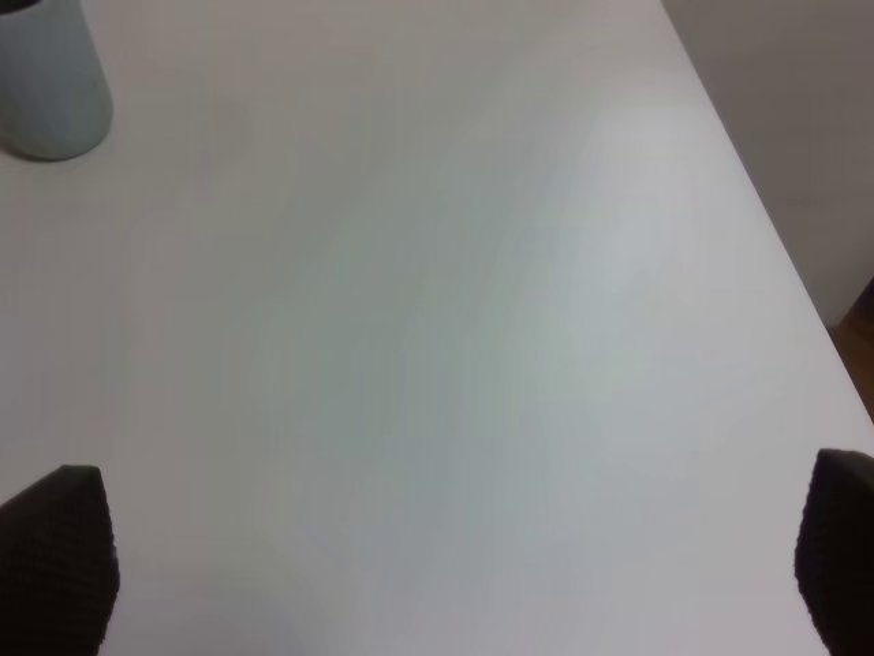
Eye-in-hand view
Determine if the end effector, advanced 7 in along its pointing direction, would still be short of the teal cup at [48, 84]. (yes/no)
=> Yes.
Which way and how far, horizontally and vertically, to line the fingers up with the teal cup at [48, 84]? No need to be exact. Answer in a sentence.
=> The move is 7 in to the left and 1 in up.
